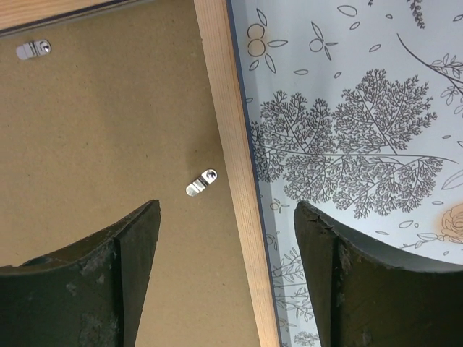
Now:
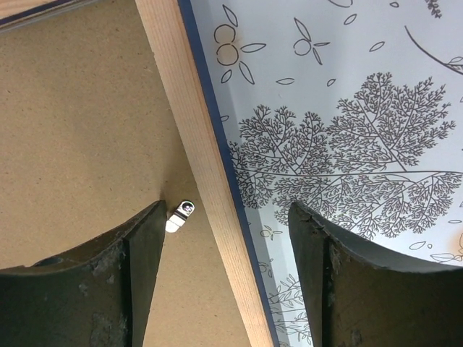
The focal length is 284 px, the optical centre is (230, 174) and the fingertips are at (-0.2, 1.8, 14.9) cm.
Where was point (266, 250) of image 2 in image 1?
[274, 223]
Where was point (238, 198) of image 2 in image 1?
[254, 169]
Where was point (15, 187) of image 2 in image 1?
[64, 150]
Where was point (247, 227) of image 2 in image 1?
[259, 199]
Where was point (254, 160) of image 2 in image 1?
[270, 137]
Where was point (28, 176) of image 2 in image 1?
[77, 140]
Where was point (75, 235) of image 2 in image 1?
[108, 198]
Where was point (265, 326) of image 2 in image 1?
[268, 291]
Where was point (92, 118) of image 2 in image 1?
[141, 92]
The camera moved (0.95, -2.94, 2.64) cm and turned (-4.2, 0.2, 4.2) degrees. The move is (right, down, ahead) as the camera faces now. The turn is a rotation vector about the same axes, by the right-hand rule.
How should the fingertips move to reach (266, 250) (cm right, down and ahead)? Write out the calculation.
Match in image 1: (274, 223)
Lens distortion: small
Without the rotation = (274, 223) rotated by (4.2, -0.2, -4.2) degrees = (275, 199)
Disparity in y = 199 - 250 = -51 px
Pixels from centre = 199 - 174 = 25 px
Depth = (focal length * move down - pixels from centre * move ahead) / disparity = (284 * (-2.94) - 25 * 2.64) / (-51) = (-834.96 - 66) / (-51) = -900.96 / (-51) = 17.7 cm
Right of the camera = (x - centre x) * depth / focal length = (266 - 230) * 17.7 / 284 = 2.2 cm
Down from the camera = (y - centre y) * depth / focal length = (250 - 174) * 17.7 / 284 = 4.7 cm
From the fingertips = (right, down, depth) - fingertips = (2.2, 4.7, 17.7) - (-0.2, 1.8, 14.9) = (2.4, 2.9, 2.8) cm
Is that point where the fingertips would close? no
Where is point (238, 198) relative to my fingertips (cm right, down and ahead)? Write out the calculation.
Match in image 1: (254, 169)
Lens distortion: small
Without the rotation = (254, 169) rotated by (4.2, -0.2, -4.2) degrees = (252, 146)
Disparity in y = 146 - 198 = -52 px
Pixels from centre = 146 - 174 = -28 px
Depth = (focal length * move down - pixels from centre * move ahead) / disparity = (284 * (-2.94) - (-28) * 2.64) / (-52) = (-834.96 - (-73.92)) / (-52) = -761.04 / (-52) = 14.6 cm
Right of the camera = (x - centre x) * depth / focal length = (238 - 230) * 14.6 / 284 = 0.4 cm
Down from the camera = (y - centre y) * depth / focal length = (198 - 174) * 14.6 / 284 = 1.2 cm
From the fingertips = (right, down, depth) - fingertips = (0.4, 1.2, 14.6) - (-0.2, 1.8, 14.9) = (0.6, -0.6, -0.3) cm
Is that point where the fingertips would close? yes
